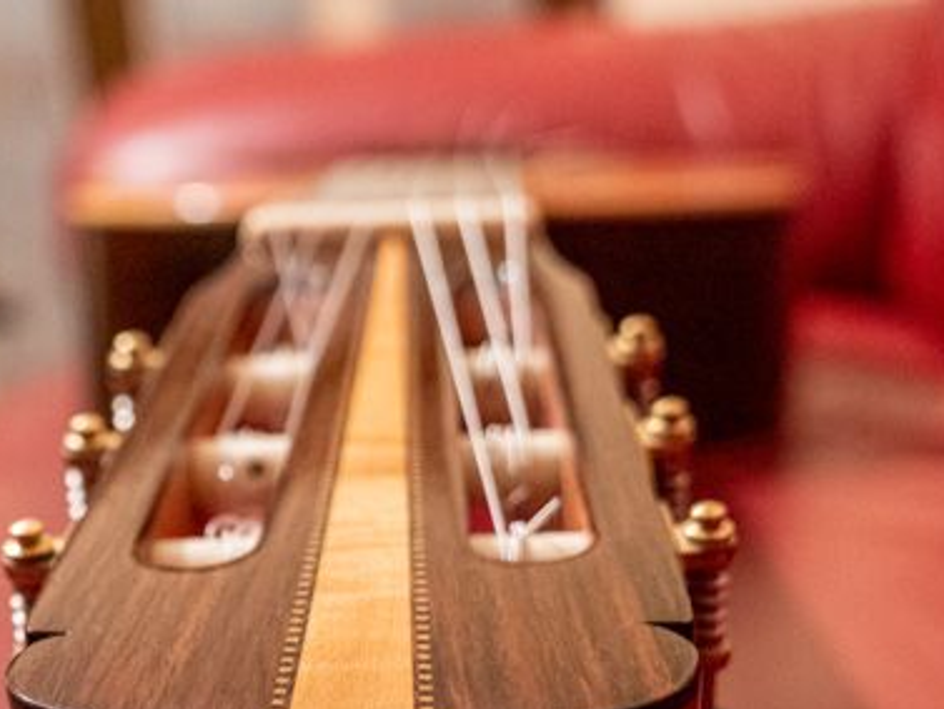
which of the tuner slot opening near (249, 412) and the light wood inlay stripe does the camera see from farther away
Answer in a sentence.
My answer is the tuner slot opening.

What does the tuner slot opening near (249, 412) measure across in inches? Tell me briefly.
About 0.7 inches, judging by the image.

